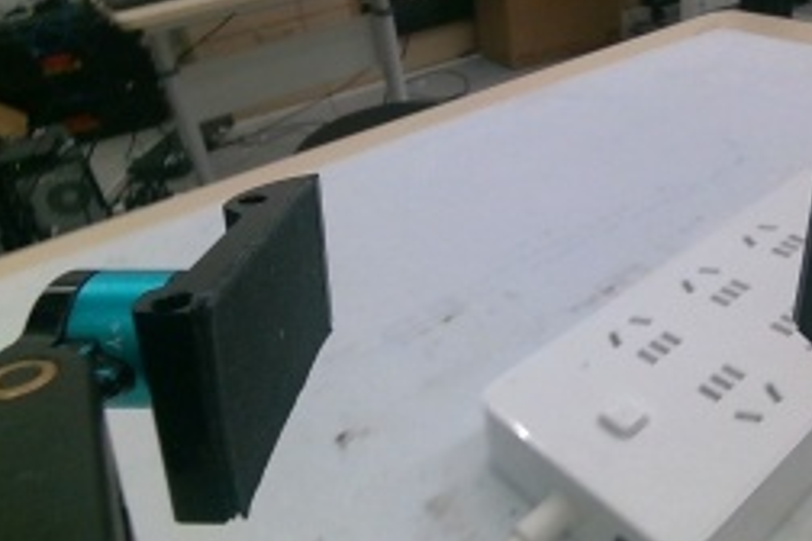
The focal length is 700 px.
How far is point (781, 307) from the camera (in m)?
0.254
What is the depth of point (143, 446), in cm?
27.1
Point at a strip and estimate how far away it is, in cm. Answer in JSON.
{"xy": [697, 371], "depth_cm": 23.0}
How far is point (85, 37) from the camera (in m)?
2.330
